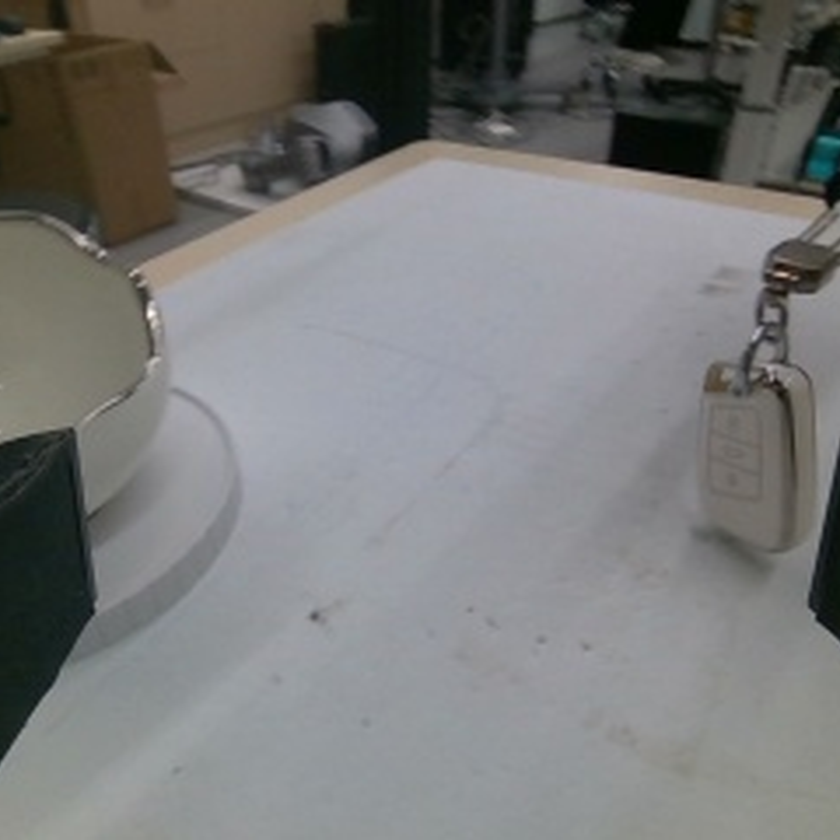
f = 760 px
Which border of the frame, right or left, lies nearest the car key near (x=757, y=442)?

right

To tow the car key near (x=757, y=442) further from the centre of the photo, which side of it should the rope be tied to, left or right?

right

